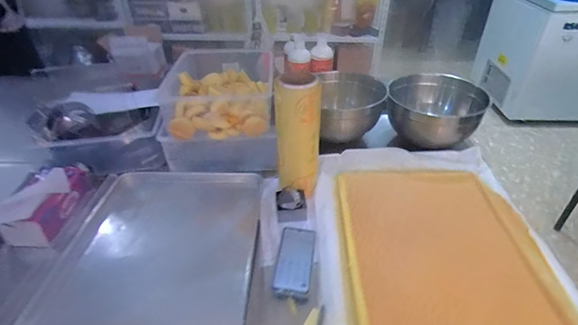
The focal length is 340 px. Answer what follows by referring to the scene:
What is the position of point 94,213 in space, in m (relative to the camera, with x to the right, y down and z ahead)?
(-0.459, 0.119, 0.810)

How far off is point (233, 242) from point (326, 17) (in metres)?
2.26

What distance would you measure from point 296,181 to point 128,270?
40.7 cm

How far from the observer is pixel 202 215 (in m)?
0.85

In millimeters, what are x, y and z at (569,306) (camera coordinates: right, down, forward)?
(494, 254, 605)

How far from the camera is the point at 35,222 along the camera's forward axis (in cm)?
73.5

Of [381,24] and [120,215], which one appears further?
[381,24]

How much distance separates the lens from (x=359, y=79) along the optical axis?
112.4cm

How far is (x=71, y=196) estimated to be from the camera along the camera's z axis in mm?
796

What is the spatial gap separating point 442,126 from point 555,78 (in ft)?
5.69

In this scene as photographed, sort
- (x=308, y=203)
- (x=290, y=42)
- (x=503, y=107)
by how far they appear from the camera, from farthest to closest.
(x=503, y=107) > (x=290, y=42) > (x=308, y=203)

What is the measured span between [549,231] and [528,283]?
4.138ft

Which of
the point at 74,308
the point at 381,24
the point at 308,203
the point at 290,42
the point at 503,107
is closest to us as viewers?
the point at 74,308

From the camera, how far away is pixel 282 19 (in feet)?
8.64

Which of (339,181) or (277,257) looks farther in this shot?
(339,181)

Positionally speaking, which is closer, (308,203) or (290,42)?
(308,203)

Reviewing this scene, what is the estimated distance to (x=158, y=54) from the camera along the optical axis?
2.52 m

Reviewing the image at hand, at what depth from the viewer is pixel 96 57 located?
92.78 inches

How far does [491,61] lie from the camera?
2.46 meters

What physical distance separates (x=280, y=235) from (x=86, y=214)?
464 mm

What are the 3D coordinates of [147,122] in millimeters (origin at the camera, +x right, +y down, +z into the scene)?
(-401, -113, 969)

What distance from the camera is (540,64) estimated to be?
214.5 centimetres

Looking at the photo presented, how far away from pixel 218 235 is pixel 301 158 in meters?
0.26
